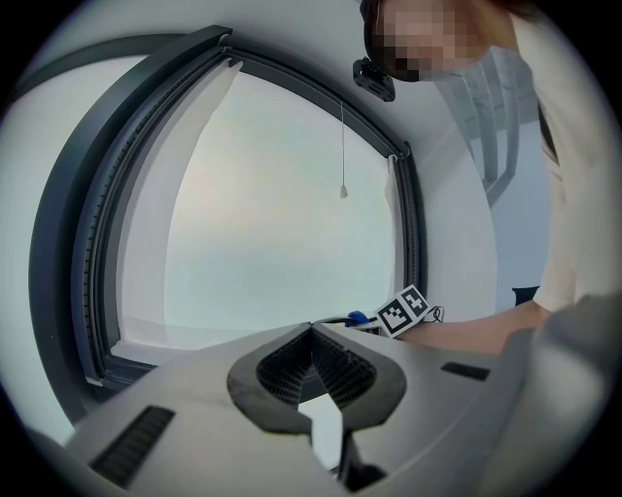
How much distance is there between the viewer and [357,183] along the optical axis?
440 millimetres

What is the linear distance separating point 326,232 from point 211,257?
0.256 metres

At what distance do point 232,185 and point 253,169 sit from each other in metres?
0.059

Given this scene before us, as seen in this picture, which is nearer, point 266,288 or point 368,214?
point 266,288

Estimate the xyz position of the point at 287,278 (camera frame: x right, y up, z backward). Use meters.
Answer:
(-0.048, -0.059, -0.300)

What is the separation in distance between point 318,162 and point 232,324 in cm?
43.2

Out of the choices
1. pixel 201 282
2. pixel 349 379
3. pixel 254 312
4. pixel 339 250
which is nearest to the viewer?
pixel 349 379

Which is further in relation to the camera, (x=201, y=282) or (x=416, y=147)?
(x=416, y=147)

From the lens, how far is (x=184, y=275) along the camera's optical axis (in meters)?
0.201

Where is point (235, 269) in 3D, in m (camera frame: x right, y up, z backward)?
(-0.136, -0.036, -0.249)

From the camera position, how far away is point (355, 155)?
454mm

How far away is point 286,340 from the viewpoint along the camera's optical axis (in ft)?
0.258

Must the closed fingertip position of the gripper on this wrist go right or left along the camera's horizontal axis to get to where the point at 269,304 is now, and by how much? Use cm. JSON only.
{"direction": "left", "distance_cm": 8.9}

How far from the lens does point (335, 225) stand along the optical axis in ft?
1.240

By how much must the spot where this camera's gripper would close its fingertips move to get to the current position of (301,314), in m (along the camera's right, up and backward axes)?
(-0.027, -0.092, -0.199)

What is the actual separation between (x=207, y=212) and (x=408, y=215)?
2.146 ft

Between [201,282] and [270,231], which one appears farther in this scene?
[270,231]

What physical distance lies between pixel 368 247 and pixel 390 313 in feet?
0.788

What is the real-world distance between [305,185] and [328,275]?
226 mm

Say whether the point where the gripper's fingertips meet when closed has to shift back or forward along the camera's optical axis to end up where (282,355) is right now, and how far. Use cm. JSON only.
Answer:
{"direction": "back", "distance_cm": 4.0}

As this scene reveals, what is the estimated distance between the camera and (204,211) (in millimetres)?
225

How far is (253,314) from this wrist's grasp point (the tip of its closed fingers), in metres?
0.201

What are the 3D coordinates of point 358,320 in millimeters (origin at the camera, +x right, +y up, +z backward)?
(125, -186, -351)

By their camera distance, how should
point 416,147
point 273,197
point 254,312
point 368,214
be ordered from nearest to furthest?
1. point 254,312
2. point 273,197
3. point 368,214
4. point 416,147

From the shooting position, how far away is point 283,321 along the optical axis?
11.25 inches

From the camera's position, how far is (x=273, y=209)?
29.4cm

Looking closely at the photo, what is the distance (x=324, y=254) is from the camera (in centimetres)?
35.2
